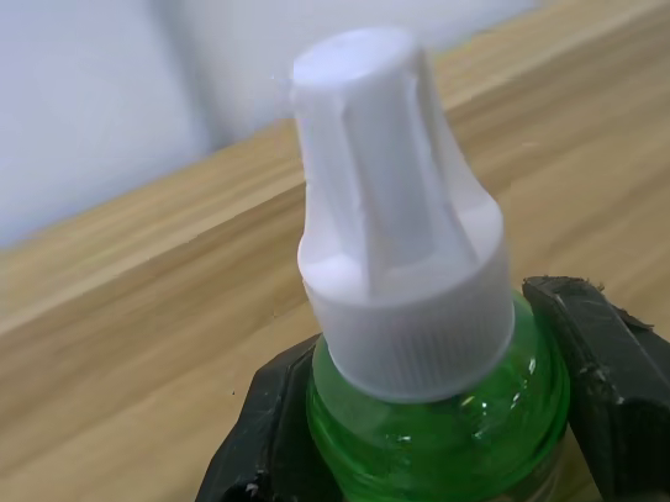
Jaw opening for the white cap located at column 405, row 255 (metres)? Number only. 0.025
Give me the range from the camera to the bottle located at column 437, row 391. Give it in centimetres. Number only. 6.6
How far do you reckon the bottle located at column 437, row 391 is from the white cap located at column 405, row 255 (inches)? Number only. 0.8
